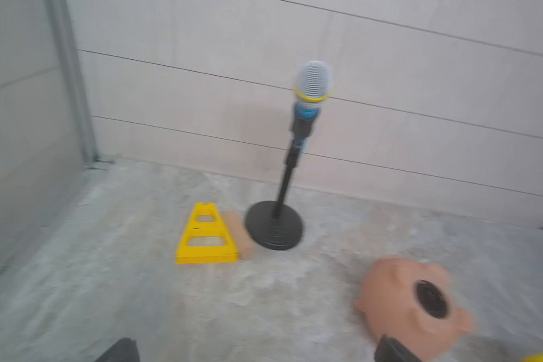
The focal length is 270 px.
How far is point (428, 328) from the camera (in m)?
0.291
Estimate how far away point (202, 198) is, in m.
0.523
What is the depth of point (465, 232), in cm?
57.3
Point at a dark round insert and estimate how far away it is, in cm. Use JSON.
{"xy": [431, 299], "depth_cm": 31.5}
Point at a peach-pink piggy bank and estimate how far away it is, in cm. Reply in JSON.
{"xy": [407, 306], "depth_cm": 30.6}
